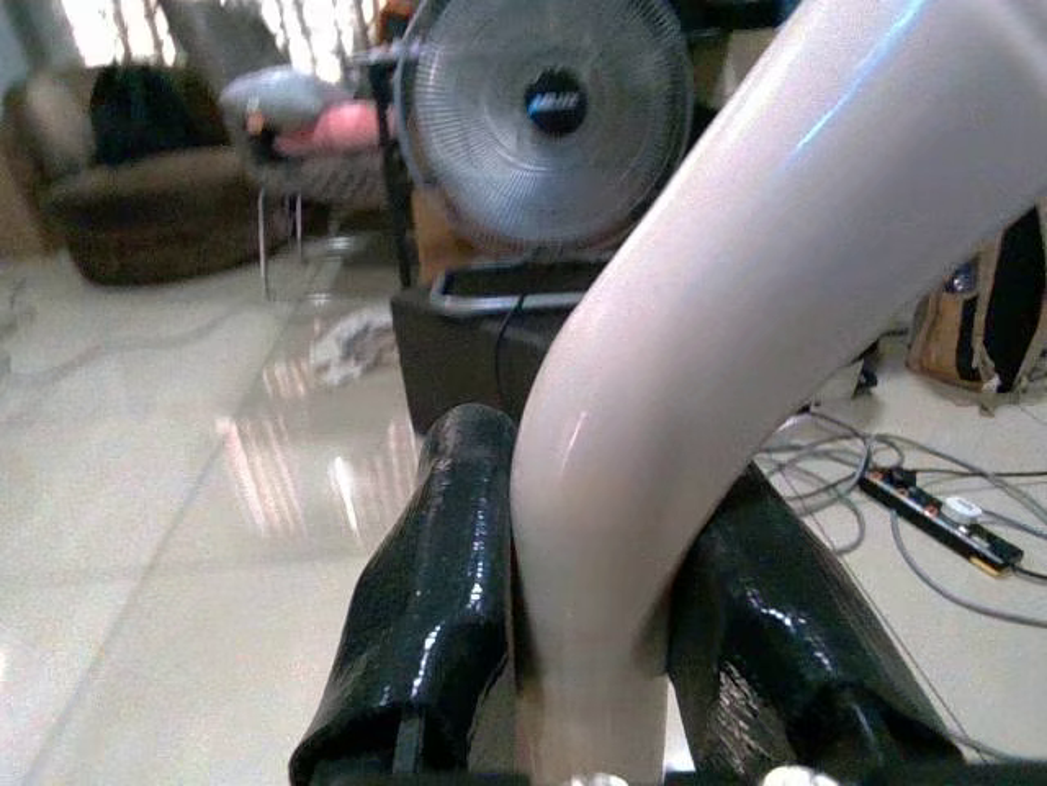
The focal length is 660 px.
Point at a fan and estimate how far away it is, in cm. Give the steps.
Pixel: (543, 110)
Edges: (399, 133), (687, 133)
Size in pixels = 687 − 399 = 288 px
Physical size ≈ 42.0 cm
Distance = focal length × physical size / size in pixels = 660 × 42.0 / 288 = 96.2 cm
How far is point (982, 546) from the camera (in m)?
0.908
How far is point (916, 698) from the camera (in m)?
0.075
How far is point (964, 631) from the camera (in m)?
0.819
